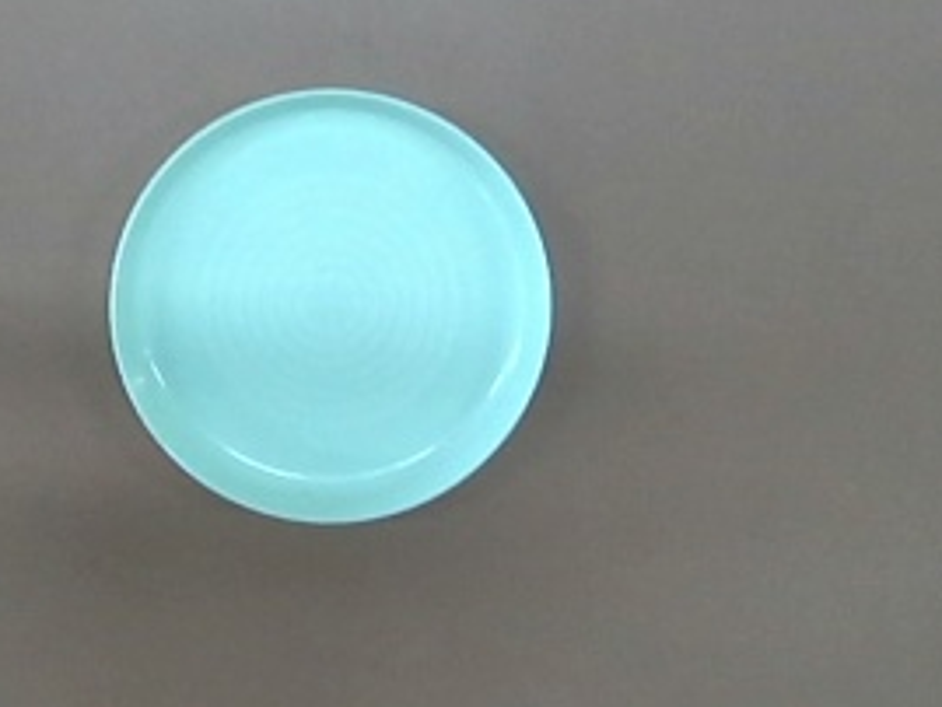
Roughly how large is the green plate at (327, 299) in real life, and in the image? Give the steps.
Physical size ≈ 18.6 cm
Opposite edges: (110, 306), (551, 306)
Size in pixels = 551 - 110 = 441 px
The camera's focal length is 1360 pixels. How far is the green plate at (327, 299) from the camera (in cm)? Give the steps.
Distance from the camera = focal length * physical size / size in pixels = 1360 * 18.6 / 441 = 57.4 cm
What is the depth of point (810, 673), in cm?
61.2
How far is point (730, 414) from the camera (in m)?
0.592
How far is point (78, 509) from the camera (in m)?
0.600
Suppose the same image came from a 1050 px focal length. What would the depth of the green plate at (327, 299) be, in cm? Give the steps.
Distance from the camera = focal length * physical size / size in pixels = 1050 * 18.6 / 441 = 44.3 cm
